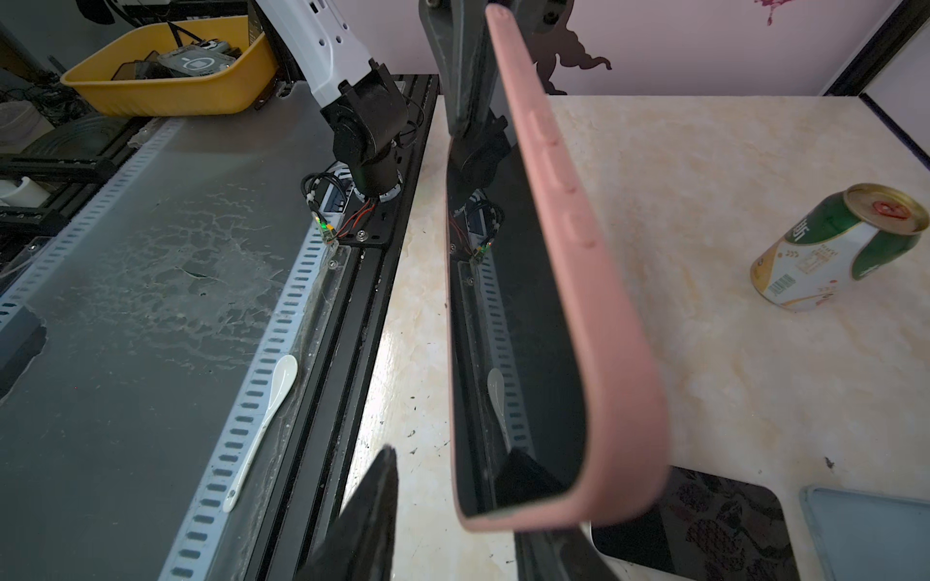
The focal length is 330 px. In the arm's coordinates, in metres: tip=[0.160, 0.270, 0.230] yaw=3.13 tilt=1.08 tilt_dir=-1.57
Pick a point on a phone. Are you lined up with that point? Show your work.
Phone: pixel (553, 485)
Going straight down, the gripper lands at: (458, 504)
Gap right in the picture: about 0.017 m
Gap up in the picture: about -0.009 m (measured parallel to the ground, though from here the point appears above the landing spot)
Picture right, in the arm's axes = (cos(yaw), sin(yaw)) = (cos(3.13), sin(3.13)) = (-1.000, 0.012)
Picture up, in the arm's axes = (-sin(yaw), cos(yaw)) = (-0.012, -1.000)
Move = gap right * picture right + gap up * picture up = 0.017 * (-1.000, 0.012) + (-0.009) * (-0.012, -1.000) = (-0.017, 0.009) m
Target = tip + move = (0.160, 0.270) + (-0.017, 0.009) = (0.143, 0.279) m
Length of the move = sqrt((-0.017)^2 + 0.009^2) = 0.019 m
Lined up (within 0.02 m)? 0.019 < 0.02, so yes
